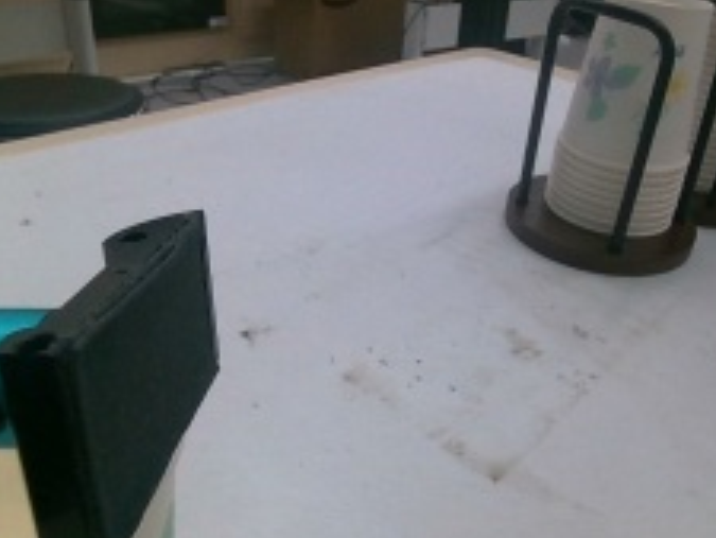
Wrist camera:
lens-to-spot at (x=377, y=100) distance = 582 mm
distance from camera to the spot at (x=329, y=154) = 475 mm
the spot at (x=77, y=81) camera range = 1258 mm
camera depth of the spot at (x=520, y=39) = 2793 mm
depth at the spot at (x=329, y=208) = 405 mm
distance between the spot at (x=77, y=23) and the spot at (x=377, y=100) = 1575 mm
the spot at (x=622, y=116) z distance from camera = 333 mm
